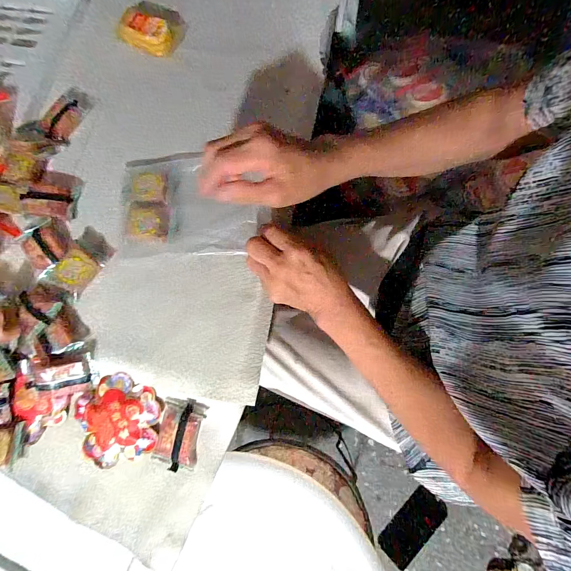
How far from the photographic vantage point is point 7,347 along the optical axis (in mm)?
323

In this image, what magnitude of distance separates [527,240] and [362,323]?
6.28 inches

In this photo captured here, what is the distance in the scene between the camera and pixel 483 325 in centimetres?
28.5

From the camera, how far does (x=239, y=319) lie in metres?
0.338

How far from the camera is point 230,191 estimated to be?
0.873ft

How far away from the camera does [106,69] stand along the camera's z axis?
0.413 meters

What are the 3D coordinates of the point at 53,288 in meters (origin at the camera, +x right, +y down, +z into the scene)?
(-0.277, 0.004, 0.353)

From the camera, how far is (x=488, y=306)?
0.287 meters

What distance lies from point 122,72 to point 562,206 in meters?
0.533

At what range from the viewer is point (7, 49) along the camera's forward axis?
42.2 centimetres

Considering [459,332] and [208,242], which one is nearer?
[459,332]

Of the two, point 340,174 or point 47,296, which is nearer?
point 340,174

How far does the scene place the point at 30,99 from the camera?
1.318 ft

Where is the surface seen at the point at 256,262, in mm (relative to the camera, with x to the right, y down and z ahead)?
(-31, -25, 315)

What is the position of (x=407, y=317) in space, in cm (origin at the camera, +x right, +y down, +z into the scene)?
(15.1, 3.9, 36.5)

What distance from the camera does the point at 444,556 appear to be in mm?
678

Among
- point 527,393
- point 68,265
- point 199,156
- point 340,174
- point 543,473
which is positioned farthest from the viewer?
point 199,156

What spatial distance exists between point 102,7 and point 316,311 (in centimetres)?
55.2

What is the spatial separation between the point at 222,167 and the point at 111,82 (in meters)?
0.306

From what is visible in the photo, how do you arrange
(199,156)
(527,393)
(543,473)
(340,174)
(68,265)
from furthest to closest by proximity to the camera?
(199,156) > (68,265) > (340,174) > (527,393) > (543,473)

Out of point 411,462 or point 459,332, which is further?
point 411,462

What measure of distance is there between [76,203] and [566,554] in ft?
1.812

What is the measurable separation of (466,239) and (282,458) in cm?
41.3
